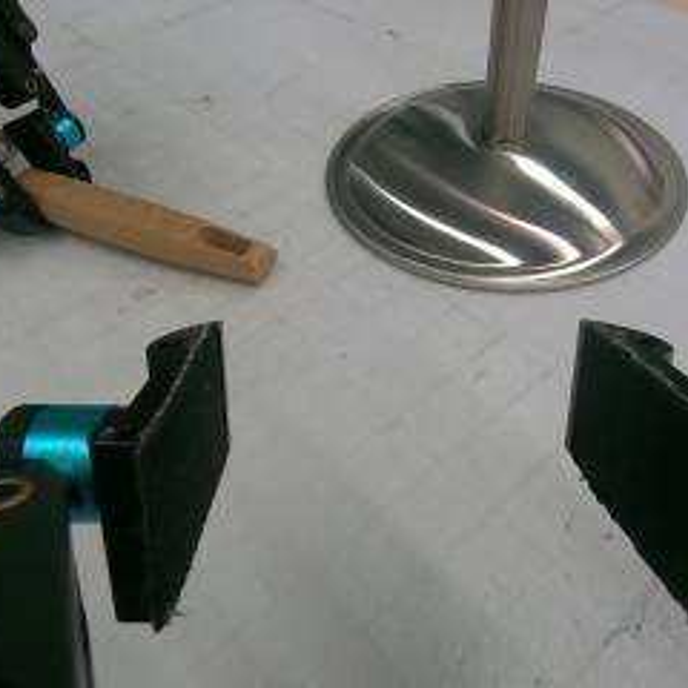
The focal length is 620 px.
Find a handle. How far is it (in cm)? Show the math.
Location: (144, 227)
Edges: (137, 252), (152, 203)
Apparent size = √((152 − 137)² + (252 − 203)²) = 51 px
Physical size ≈ 2.0 cm
Distance = focal length × physical size ÷ apparent size = 620 × 2.0 ÷ 51 = 24.3 cm
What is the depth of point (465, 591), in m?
0.153
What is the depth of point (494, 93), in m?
0.240
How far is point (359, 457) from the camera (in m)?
0.181
